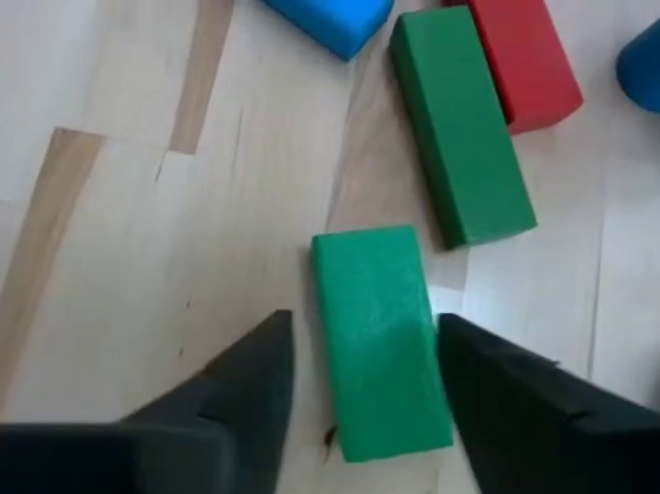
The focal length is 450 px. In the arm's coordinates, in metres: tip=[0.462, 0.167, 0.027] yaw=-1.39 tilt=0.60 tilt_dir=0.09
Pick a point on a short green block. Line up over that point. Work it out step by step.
Short green block: at (379, 341)
Spot straight below the gripper: (368, 332)
Offset right in the image ≈ 0.003 m
Offset up in the image ≈ -0.003 m
Image right, in the arm's axes = (cos(yaw), sin(yaw)) = (cos(-1.39), sin(-1.39)) = (0.180, -0.984)
Image up, in the arm's axes = (-sin(yaw), cos(yaw)) = (0.984, 0.180)
Move = offset right * image right + offset up * image up = 0.003 * (0.180, -0.984) + (-0.003) * (0.984, 0.180) = (-0.002, -0.003) m
Goal = tip + move = (0.462, 0.167) + (-0.002, -0.003) = (0.460, 0.164) m
Length of the move = sqrt((-0.002)^2 + (-0.003)^2) = 0.004 m
Lined up before the move (within 0.02 m)? 0.004 < 0.02, so yes
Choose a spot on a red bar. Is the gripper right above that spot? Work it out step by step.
Red bar: at (522, 57)
Spot straight below the gripper: (368, 332)
Offset right in the image ≈ 0.048 m
Offset up in the image ≈ 0.083 m
Image right, in the arm's axes = (cos(yaw), sin(yaw)) = (cos(-1.39), sin(-1.39)) = (0.180, -0.984)
Image up, in the arm's axes = (-sin(yaw), cos(yaw)) = (0.984, 0.180)
Move = offset right * image right + offset up * image up = 0.048 * (0.180, -0.984) + 0.083 * (0.984, 0.180) = (0.090, -0.032) m
Goal = tip + move = (0.462, 0.167) + (0.090, -0.032) = (0.552, 0.135) m
Length of the move = sqrt(0.090^2 + (-0.032)^2) = 0.096 m
Lined up (within 0.02 m)? 0.096 >= 0.02, so no
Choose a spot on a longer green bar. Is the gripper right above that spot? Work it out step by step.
Longer green bar: at (460, 127)
Spot straight below the gripper: (368, 332)
Offset right in the image ≈ 0.027 m
Offset up in the image ≈ 0.059 m
Image right, in the arm's axes = (cos(yaw), sin(yaw)) = (cos(-1.39), sin(-1.39)) = (0.180, -0.984)
Image up, in the arm's axes = (-sin(yaw), cos(yaw)) = (0.984, 0.180)
Move = offset right * image right + offset up * image up = 0.027 * (0.180, -0.984) + 0.059 * (0.984, 0.180) = (0.063, -0.016) m
Goal = tip + move = (0.462, 0.167) + (0.063, -0.016) = (0.525, 0.151) m
Length of the move = sqrt(0.063^2 + (-0.016)^2) = 0.065 m
Lined up (within 0.02 m)? 0.065 >= 0.02, so no
